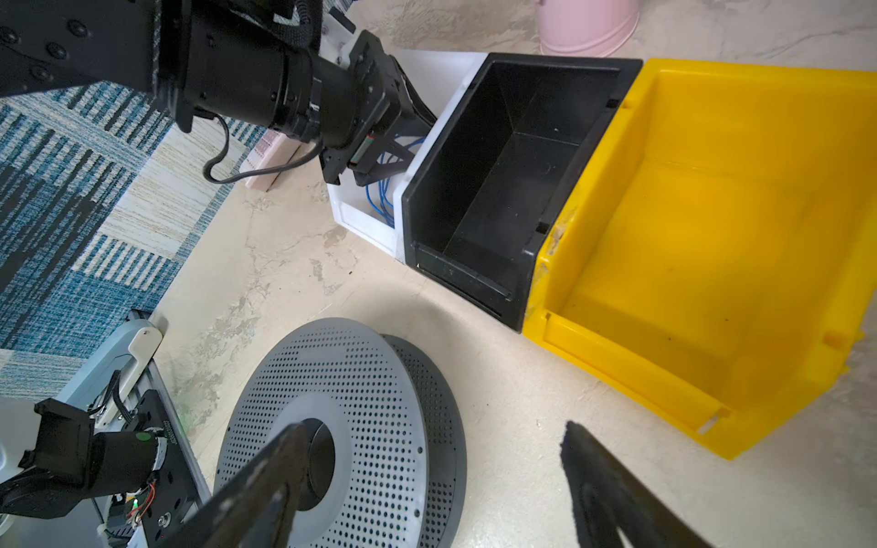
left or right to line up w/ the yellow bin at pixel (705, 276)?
Should be right.
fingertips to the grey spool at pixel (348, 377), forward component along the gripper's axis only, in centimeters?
The grey spool at pixel (348, 377): 11.2 cm.
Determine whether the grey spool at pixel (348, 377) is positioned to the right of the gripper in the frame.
no
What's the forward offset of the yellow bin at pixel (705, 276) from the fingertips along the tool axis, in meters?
That'd be 0.120 m.
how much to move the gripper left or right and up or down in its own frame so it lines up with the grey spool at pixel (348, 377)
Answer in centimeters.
It's 6.2 cm left and 8.5 cm down in the gripper's frame.
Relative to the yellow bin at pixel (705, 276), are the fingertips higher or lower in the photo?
The fingertips are lower in the photo.
